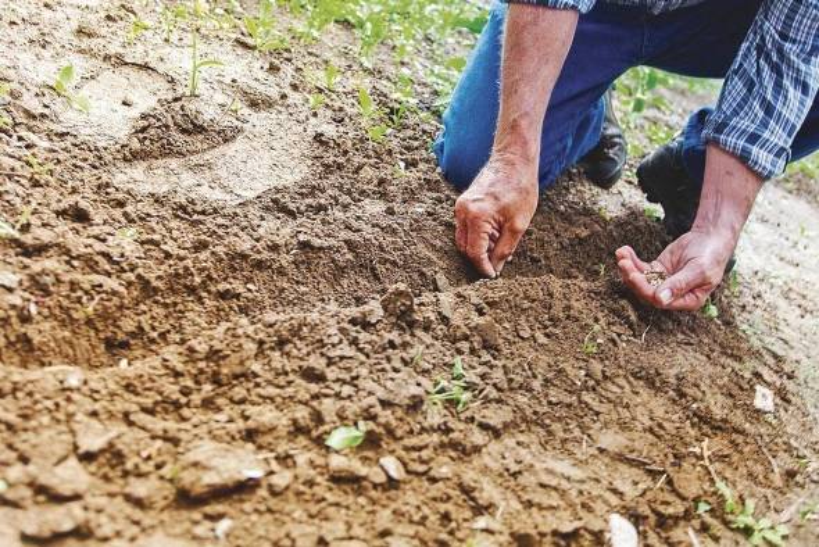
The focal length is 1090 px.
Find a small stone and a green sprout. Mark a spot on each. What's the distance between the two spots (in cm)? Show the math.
Small stone: pixel (217, 469), depth ≈ 105.2 cm
Green sprout: pixel (197, 64), depth ≈ 152.9 cm
Gap in the image plane ≈ 49.3 cm
Depth gap = 152.9 - 105.2 = 47.7 cm
Distance = sqrt(gap in the image plane^2 + depth gap^2) = sqrt(49.3^2 + 47.7^2) = 68.6 cm
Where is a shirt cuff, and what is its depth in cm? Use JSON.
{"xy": [747, 145], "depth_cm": 146.2}
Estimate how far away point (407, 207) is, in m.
1.474
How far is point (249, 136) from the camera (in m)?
1.510
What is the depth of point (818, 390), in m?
1.459
